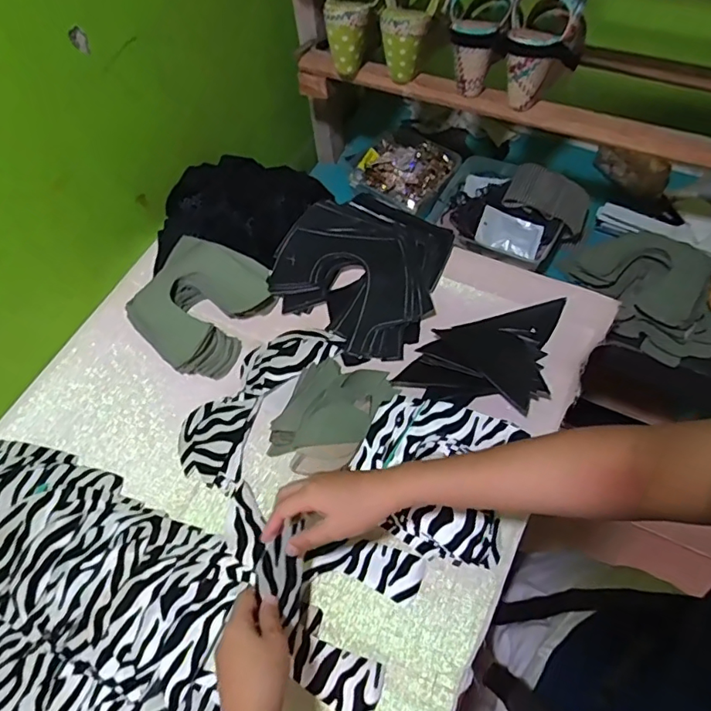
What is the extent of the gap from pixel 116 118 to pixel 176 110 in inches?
4.01

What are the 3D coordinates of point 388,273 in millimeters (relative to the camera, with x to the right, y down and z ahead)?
(43, -108, 694)

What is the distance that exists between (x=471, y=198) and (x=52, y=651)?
84.0 cm

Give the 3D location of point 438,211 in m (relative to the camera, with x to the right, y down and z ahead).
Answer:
(0.142, -0.246, 0.903)

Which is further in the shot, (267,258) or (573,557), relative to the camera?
(267,258)

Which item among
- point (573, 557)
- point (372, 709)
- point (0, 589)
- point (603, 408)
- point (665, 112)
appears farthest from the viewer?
point (603, 408)

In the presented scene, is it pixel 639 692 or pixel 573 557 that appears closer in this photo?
pixel 639 692

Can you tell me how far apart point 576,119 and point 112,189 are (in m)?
0.607

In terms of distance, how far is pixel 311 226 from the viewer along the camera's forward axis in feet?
2.400

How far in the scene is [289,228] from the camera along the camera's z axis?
2.400ft

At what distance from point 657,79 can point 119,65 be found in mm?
729

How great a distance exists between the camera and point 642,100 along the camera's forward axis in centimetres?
79.4

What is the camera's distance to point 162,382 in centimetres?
66.4

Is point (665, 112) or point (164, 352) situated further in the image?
point (665, 112)

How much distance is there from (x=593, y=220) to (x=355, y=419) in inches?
23.20

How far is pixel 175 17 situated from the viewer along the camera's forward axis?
68.3 cm

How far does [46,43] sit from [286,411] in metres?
0.458

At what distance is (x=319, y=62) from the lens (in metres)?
0.810

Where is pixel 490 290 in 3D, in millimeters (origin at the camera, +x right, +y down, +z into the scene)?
(177, -86, 692)

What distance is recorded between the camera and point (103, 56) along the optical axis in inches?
23.88

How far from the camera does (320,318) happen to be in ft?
2.282

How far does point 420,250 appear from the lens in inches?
27.74

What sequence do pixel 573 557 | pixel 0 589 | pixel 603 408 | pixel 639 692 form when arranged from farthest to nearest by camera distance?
1. pixel 603 408
2. pixel 573 557
3. pixel 0 589
4. pixel 639 692
